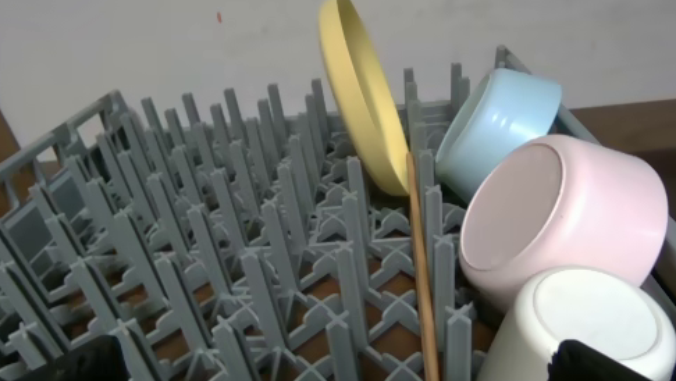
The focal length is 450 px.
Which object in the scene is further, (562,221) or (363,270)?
(363,270)

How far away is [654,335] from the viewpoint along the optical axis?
0.161 metres

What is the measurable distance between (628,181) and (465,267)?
0.311 feet

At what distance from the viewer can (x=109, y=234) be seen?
16.44 inches

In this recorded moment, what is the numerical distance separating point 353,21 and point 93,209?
0.308 metres

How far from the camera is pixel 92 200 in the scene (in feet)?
1.347

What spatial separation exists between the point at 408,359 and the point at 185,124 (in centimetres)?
47.2

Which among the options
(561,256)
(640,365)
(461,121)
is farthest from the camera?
(461,121)

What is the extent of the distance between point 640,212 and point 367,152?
0.172 metres

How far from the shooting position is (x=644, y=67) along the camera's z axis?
546 mm

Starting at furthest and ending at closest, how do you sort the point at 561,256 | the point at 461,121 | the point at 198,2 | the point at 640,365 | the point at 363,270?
the point at 198,2 → the point at 461,121 → the point at 363,270 → the point at 561,256 → the point at 640,365

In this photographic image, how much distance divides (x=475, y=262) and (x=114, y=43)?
537 millimetres

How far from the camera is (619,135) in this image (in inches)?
19.41

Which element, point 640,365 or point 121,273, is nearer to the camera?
point 640,365

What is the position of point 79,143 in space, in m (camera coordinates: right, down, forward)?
(-0.285, -0.051, 0.497)

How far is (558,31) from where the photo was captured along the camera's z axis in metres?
0.535

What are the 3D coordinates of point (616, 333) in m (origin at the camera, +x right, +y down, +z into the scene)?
(0.103, 0.053, 0.164)

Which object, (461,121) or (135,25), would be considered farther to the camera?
(135,25)

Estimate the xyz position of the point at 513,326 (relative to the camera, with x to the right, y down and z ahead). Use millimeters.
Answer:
(71, 55, 180)

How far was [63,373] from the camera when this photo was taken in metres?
0.075

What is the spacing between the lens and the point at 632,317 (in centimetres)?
16.9

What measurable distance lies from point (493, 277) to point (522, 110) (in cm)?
13.8

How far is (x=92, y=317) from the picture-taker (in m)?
0.349
